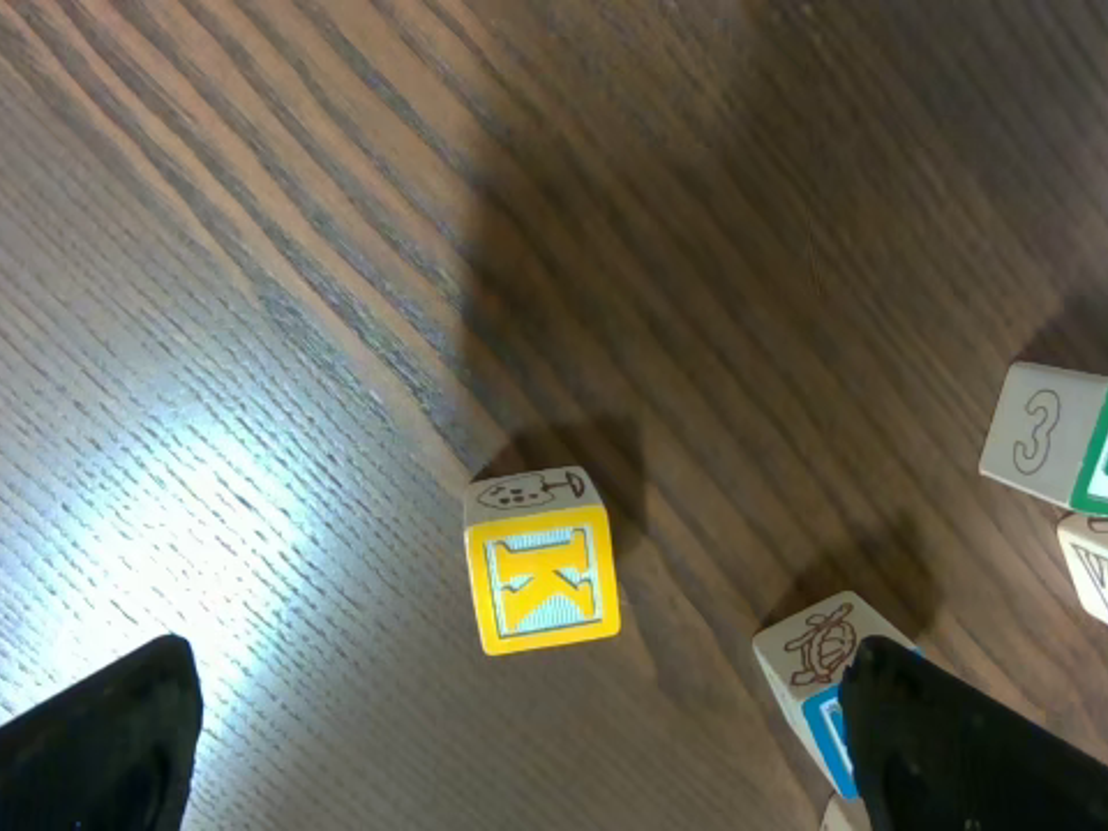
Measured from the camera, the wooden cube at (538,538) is 15 cm away.
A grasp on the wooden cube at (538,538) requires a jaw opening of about 3 cm.
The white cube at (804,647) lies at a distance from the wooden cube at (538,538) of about 8 cm.
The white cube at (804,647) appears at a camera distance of 18 cm.
